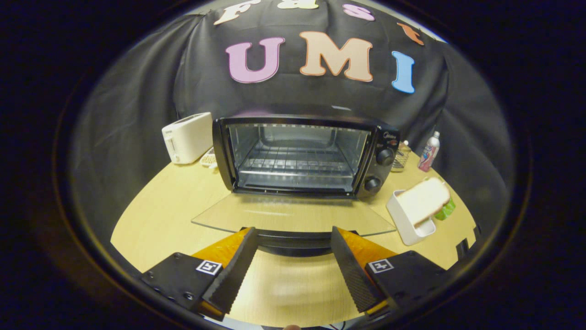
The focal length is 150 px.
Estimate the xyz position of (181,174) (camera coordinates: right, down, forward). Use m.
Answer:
(-0.328, 0.013, 0.339)

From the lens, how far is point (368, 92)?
23.14 inches

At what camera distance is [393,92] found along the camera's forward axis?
567 mm

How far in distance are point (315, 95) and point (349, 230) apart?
65.5 cm

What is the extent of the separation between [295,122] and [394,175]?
37.5 cm

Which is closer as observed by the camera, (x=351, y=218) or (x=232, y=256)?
(x=232, y=256)

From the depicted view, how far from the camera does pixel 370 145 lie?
0.234 metres

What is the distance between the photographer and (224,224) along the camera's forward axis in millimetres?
231

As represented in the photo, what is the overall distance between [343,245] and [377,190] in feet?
0.729

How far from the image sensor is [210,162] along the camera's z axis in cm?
37.5

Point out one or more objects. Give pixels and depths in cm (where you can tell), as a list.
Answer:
- bottle (429, 151)
- control knobs (373, 183): 26.8 cm
- worktop (151, 215)
- white holder (405, 222): 22.1 cm
- door handle (293, 242)
- white toaster (187, 137): 37.2 cm

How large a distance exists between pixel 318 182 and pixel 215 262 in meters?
0.264

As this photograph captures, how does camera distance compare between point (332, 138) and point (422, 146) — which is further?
point (422, 146)

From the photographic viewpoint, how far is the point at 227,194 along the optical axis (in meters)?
0.297

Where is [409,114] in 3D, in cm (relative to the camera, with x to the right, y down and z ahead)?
(65.4, -37.7, 62.7)

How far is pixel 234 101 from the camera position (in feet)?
2.069

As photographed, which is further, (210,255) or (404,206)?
(404,206)

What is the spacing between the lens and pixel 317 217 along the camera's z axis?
0.865 ft
